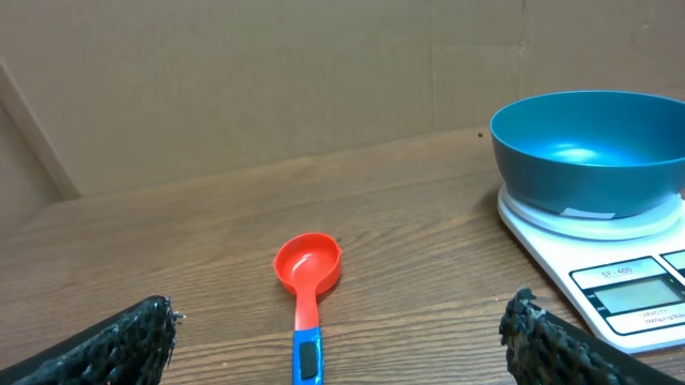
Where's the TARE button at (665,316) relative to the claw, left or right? right
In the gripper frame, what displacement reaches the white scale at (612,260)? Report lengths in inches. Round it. right: 8 inches, down: 4 inches, forward: 6 inches
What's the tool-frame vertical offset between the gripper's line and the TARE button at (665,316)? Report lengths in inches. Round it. down: 4 inches
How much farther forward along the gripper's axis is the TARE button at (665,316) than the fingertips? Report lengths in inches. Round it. 4 inches
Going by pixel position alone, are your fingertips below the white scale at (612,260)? yes
